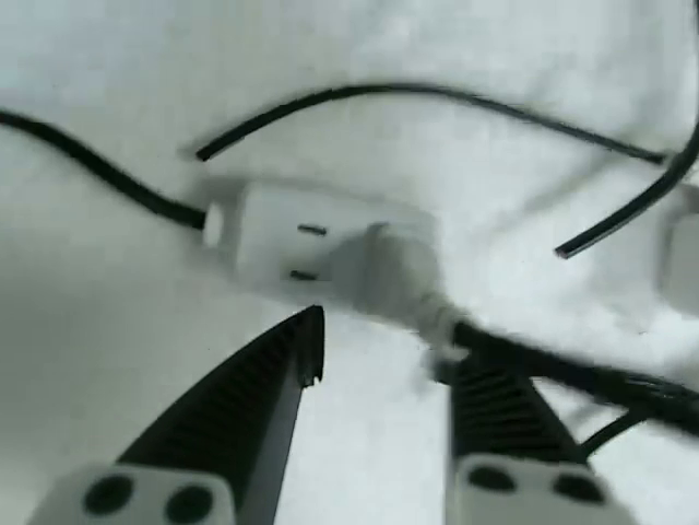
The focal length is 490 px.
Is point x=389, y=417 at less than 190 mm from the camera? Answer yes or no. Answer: yes
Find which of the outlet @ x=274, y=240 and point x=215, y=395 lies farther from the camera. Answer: the outlet @ x=274, y=240
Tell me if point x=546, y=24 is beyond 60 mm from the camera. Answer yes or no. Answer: yes
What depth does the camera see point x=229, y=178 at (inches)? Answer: 5.2 in
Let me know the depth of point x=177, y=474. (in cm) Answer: 7.6 cm
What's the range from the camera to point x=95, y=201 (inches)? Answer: 5.1 in
